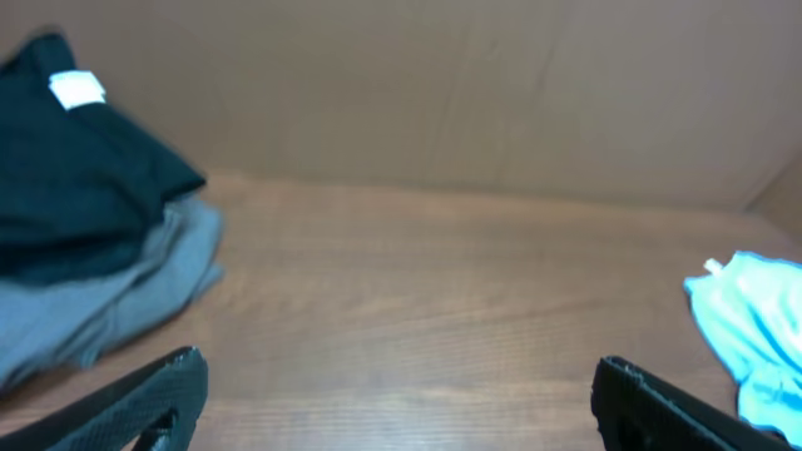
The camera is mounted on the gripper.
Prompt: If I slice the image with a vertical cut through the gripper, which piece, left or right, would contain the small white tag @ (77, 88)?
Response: left

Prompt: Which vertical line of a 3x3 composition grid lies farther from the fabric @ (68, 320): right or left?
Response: right

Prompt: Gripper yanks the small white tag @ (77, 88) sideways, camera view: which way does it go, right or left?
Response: right

